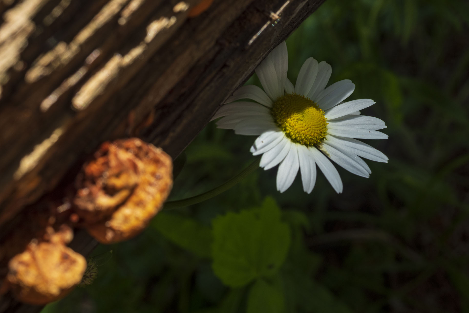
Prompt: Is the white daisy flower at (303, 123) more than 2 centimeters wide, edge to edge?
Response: yes

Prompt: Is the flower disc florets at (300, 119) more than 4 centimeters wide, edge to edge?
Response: no

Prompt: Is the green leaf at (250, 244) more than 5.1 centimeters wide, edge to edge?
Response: no

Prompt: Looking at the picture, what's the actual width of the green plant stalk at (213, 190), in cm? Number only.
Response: 0.2

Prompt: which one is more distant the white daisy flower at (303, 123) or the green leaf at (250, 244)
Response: green leaf

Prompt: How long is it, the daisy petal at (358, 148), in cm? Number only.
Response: 1.7

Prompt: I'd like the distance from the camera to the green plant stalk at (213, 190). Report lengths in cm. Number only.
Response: 14.3

